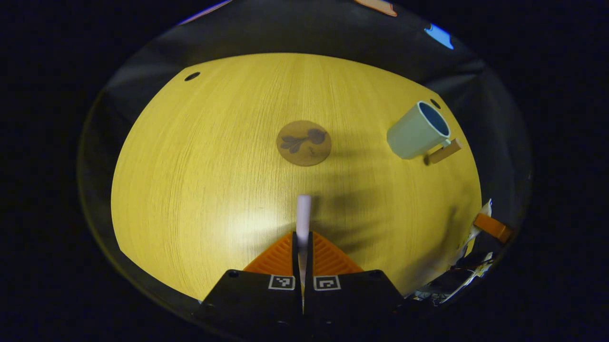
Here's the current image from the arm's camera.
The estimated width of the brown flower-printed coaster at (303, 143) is 7.6 centimeters.
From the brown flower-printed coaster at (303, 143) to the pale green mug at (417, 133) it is 16.4 centimeters.
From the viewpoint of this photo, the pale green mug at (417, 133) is 16.4 centimeters away.
